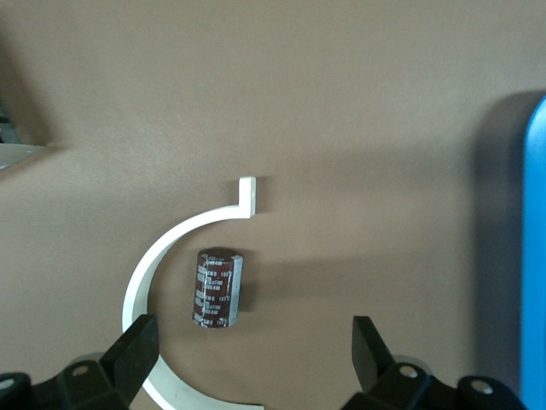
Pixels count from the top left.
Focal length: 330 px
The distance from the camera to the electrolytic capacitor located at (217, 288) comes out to 20.7 cm.
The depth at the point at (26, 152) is 21.8 cm.
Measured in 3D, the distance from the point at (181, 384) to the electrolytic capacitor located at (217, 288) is 9.7 cm.
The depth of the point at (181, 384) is 24.6 cm.
